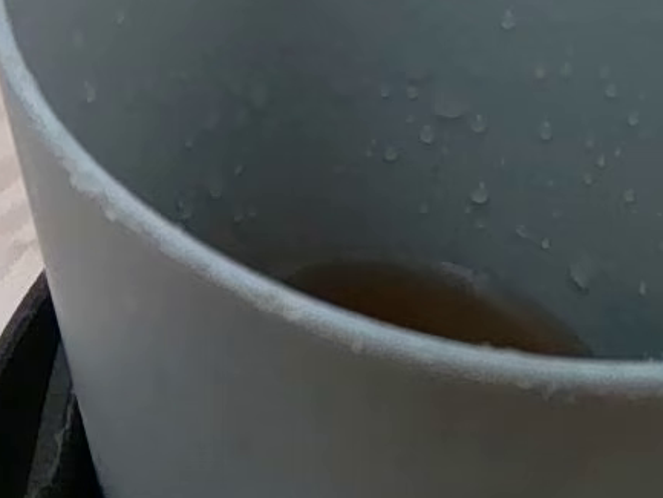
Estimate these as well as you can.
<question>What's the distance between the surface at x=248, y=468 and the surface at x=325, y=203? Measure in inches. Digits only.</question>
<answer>2.6</answer>
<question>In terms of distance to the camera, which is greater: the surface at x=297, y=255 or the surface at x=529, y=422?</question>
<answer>surface at x=297, y=255</answer>
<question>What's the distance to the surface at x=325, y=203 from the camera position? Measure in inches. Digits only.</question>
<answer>4.9</answer>
